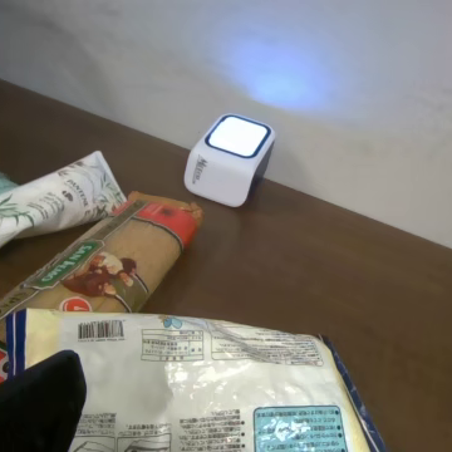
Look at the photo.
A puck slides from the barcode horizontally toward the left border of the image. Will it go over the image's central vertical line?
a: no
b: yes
a: no
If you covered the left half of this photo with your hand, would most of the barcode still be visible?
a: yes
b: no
b: no
